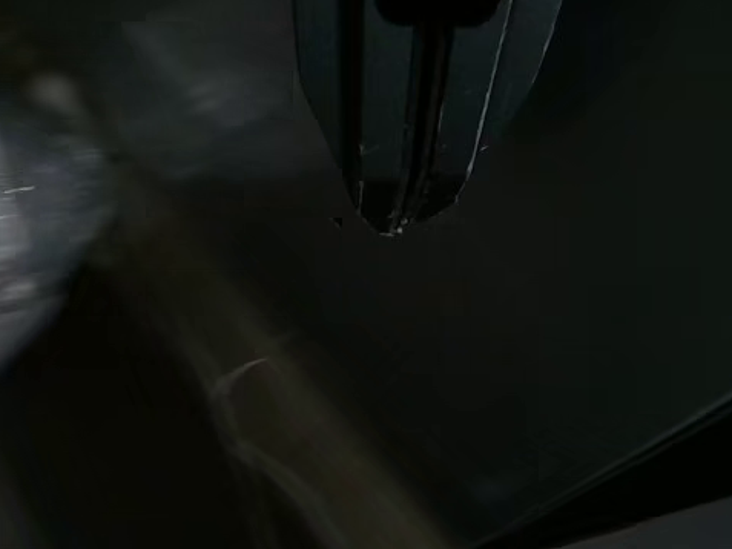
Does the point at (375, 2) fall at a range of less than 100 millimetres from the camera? Yes.
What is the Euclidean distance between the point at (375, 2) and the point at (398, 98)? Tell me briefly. Going straight from the point at (375, 2) to the point at (398, 98) covers 12 millimetres.
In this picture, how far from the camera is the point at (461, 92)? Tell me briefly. The distance from the camera to the point at (461, 92) is 76 millimetres.
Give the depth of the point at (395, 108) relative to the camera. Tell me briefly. The range from the camera to the point at (395, 108) is 77 millimetres.
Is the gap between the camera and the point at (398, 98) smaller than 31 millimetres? No.
